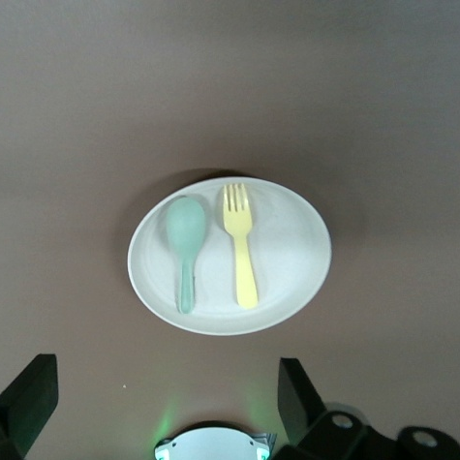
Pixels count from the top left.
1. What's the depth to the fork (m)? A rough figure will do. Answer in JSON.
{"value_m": 0.35}
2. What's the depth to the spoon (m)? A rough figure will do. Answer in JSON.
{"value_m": 0.35}
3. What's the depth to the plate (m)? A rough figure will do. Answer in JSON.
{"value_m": 0.39}
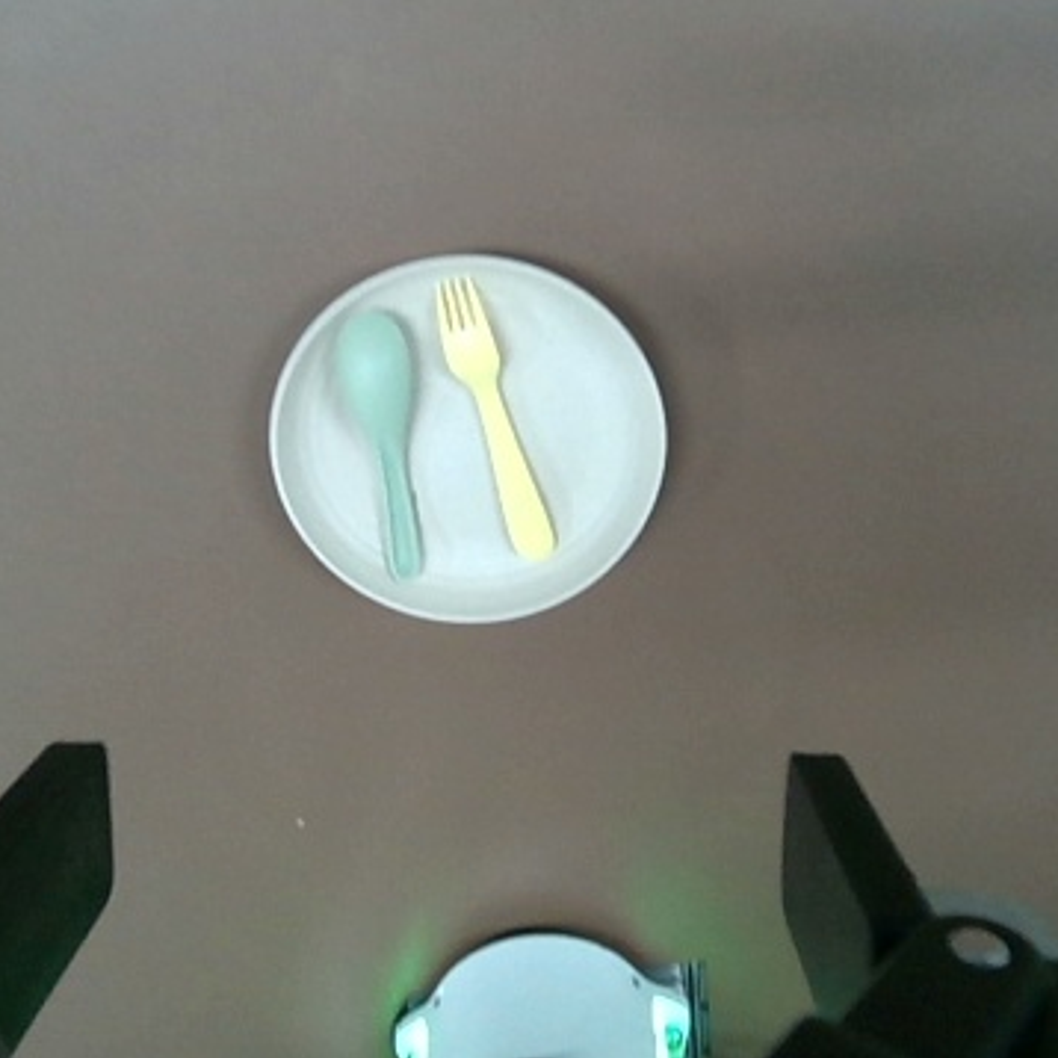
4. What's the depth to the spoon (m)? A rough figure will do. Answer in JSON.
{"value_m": 0.56}
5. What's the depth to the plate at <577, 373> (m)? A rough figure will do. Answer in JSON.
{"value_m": 0.59}
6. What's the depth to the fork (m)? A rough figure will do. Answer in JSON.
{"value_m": 0.57}
